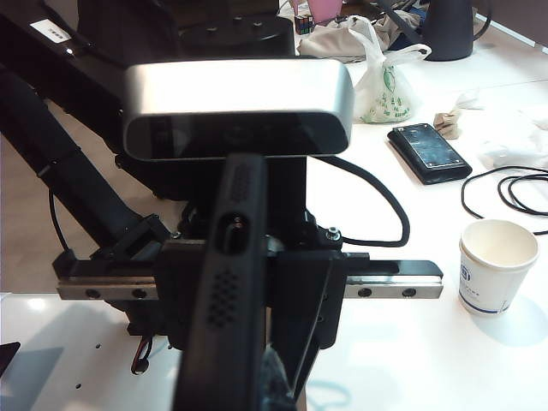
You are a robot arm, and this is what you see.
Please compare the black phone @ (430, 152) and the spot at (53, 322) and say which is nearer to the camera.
spot at (53, 322)
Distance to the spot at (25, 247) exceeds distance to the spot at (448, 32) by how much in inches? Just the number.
35.7
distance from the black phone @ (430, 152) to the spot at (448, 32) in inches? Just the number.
22.4
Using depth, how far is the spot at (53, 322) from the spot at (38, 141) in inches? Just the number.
10.9
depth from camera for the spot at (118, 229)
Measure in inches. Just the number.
15.6
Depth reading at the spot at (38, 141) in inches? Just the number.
14.2
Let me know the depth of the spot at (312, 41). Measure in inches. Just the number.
48.3
